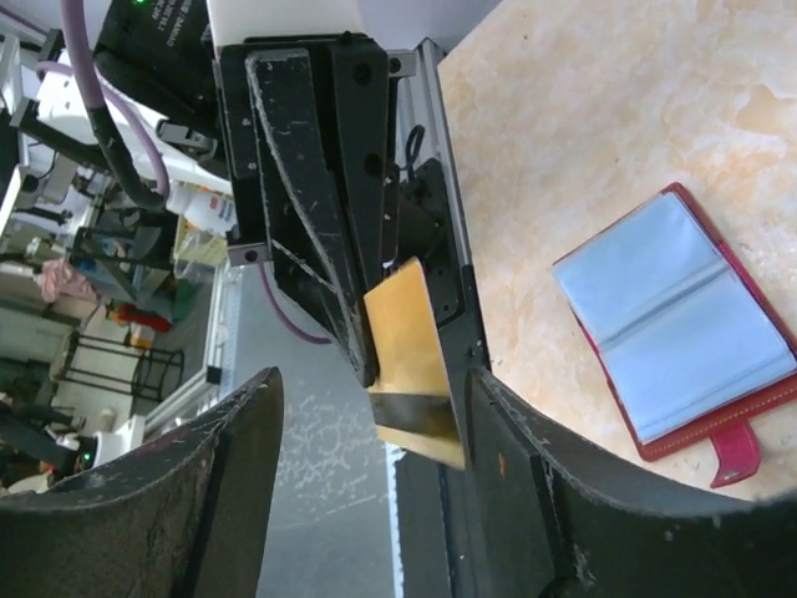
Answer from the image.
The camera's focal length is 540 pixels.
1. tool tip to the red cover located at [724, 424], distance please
Close to 24.5 centimetres.
